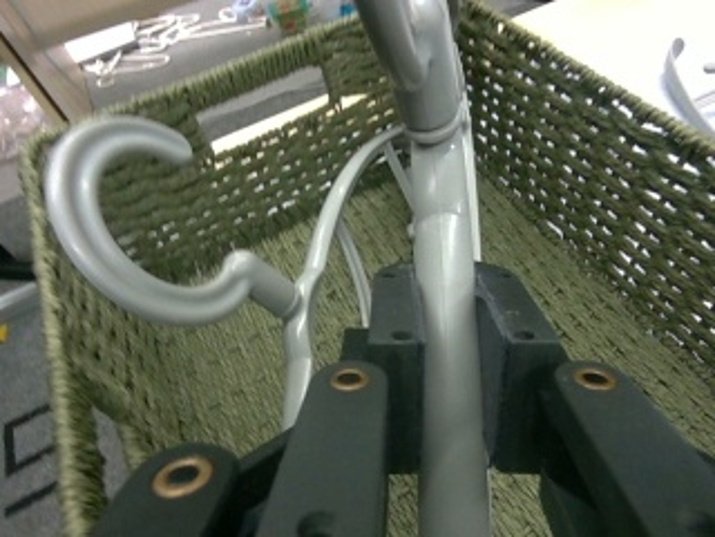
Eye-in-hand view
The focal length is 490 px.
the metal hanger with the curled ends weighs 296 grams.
Prompt: The spot at (x=369, y=415) and the curled hook at (x=81, y=222): which of them is farther from the lens?
Response: The curled hook at (x=81, y=222) is deeper.

Prompt: Depth to the spot at (x=226, y=415), please. In centimeters, please.
Response: The spot at (x=226, y=415) sits about 26.9 cm away.

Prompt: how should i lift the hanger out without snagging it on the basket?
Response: slowly, straight up, keeping the hooks clear

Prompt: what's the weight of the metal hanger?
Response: 296 grams

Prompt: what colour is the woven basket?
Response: olive green

Prompt: What is the depth value of the spot at (x=110, y=312) (centimeters)?
Response: Approximately 24.6 cm.

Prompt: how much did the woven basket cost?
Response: can't tell from the photo

